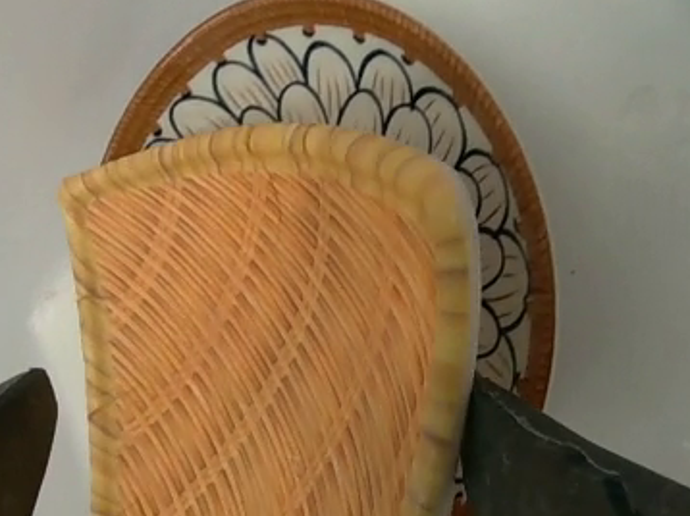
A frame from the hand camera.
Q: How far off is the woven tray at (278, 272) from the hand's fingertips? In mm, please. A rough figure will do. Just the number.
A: 52
